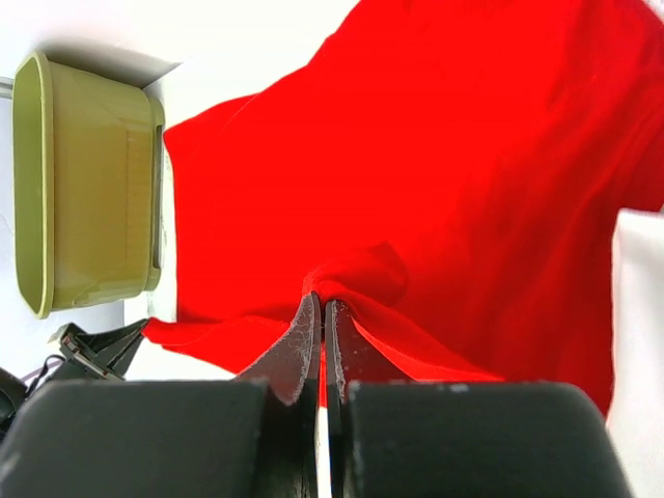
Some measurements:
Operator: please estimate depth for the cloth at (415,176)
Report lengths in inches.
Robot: 12.4 inches
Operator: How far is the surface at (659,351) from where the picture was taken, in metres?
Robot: 0.099 metres
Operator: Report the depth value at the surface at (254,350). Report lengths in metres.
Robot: 0.487 metres
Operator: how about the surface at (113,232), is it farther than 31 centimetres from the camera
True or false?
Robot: true
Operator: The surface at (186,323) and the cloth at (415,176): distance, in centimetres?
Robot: 43.1 centimetres
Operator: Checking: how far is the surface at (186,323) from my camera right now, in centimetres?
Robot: 59.8 centimetres
